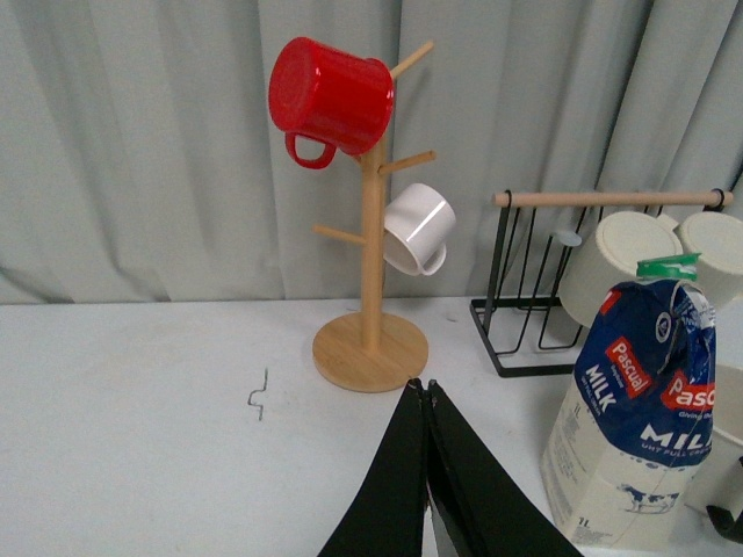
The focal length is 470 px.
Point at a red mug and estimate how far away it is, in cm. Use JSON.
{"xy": [331, 98], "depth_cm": 31.3}
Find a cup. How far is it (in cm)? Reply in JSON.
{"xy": [419, 219], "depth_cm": 44.1}
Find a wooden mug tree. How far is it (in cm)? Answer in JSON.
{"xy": [367, 351], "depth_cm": 49.4}
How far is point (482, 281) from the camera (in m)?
0.593
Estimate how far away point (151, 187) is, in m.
0.469
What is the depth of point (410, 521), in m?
0.062
